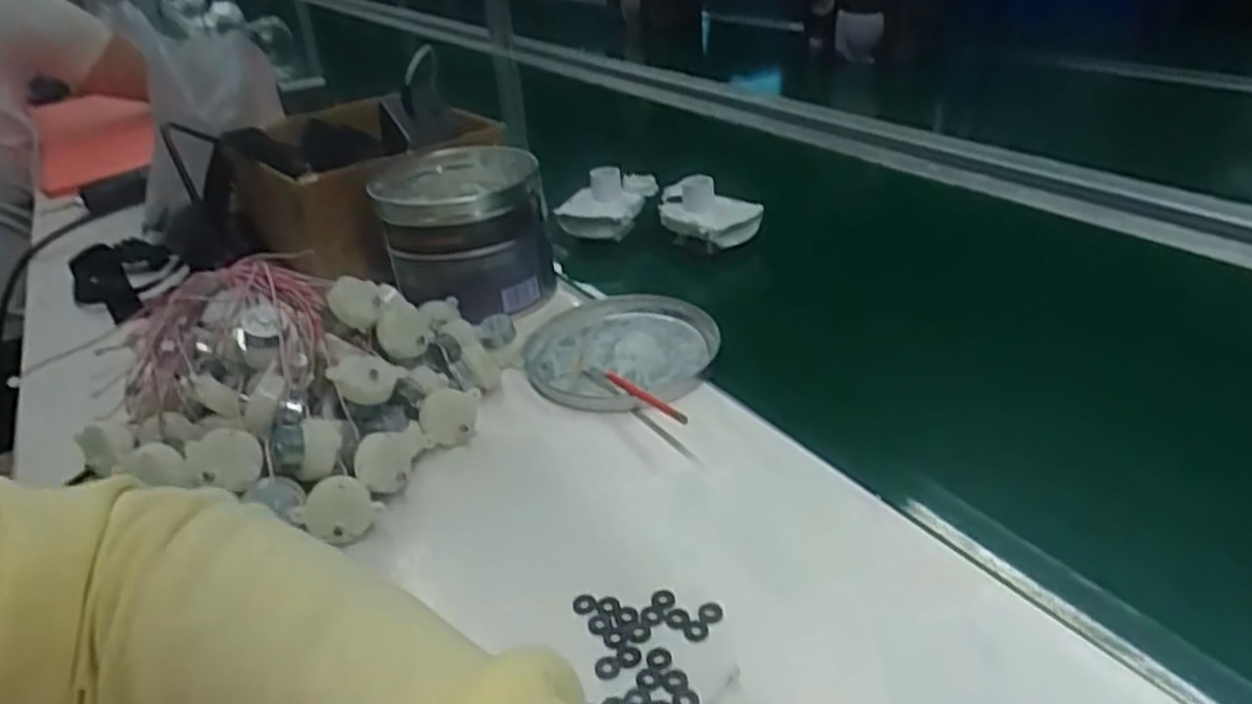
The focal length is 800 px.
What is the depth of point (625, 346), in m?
0.550
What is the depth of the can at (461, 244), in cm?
63.6
